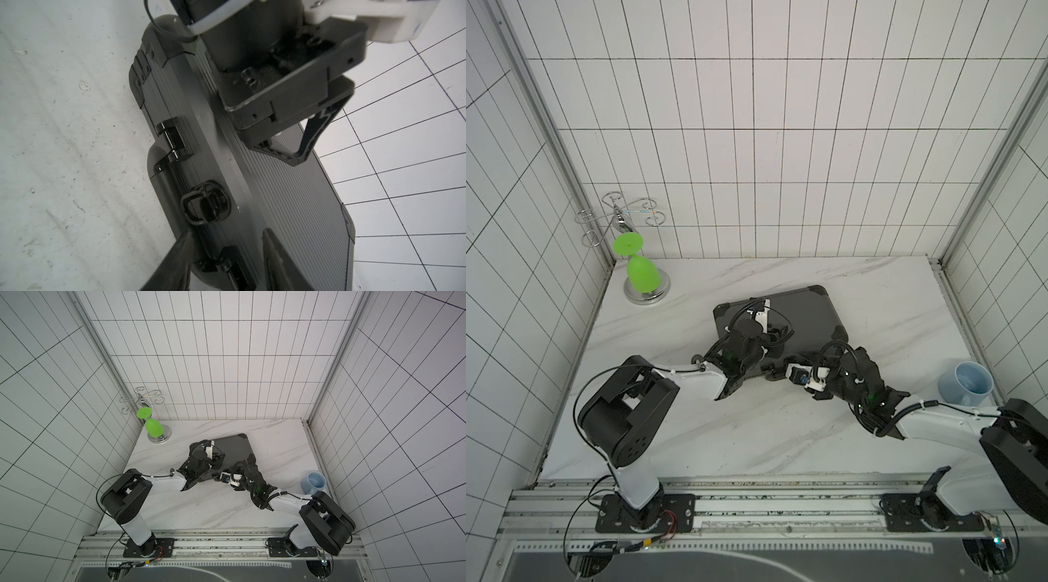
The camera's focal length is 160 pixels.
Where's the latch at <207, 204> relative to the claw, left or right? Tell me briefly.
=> Left, as far as I can tell.
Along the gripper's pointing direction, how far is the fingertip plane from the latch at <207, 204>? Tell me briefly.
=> Roughly 3.4 centimeters.
